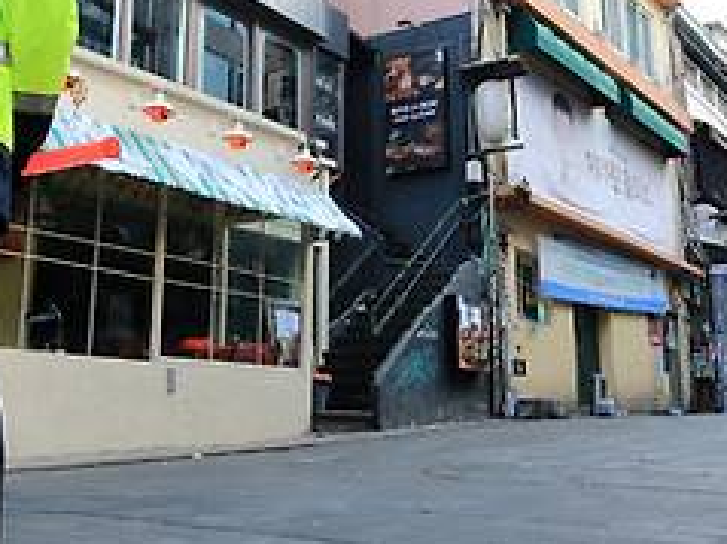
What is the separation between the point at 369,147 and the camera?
18830mm

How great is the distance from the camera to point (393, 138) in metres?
18.4

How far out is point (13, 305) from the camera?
10.4 meters

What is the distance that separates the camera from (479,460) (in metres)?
9.23

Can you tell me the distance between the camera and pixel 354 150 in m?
18.9

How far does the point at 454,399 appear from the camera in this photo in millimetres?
16544

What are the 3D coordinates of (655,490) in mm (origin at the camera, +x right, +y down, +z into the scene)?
(1723, 1283, 6684)

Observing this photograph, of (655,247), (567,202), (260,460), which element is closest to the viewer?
(260,460)

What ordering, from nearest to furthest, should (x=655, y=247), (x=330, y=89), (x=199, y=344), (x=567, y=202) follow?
1. (x=199, y=344)
2. (x=330, y=89)
3. (x=567, y=202)
4. (x=655, y=247)

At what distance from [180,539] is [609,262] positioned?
2016 centimetres

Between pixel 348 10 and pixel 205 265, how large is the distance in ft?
28.4

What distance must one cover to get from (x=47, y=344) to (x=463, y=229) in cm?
878

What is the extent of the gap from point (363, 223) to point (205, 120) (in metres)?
5.71

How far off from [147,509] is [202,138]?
7.80m

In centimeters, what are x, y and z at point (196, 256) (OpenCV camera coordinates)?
(-210, -20, 1270)

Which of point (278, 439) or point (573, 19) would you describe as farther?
point (573, 19)

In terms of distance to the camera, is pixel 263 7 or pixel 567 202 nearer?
pixel 263 7

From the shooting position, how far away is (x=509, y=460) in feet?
30.2

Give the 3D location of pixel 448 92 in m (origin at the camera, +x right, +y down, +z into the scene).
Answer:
(1.45, -3.16, 17.96)

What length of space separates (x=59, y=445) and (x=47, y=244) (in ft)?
6.80

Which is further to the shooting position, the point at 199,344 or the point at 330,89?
the point at 330,89

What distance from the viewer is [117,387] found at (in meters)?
11.1

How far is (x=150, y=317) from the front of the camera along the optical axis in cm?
1192
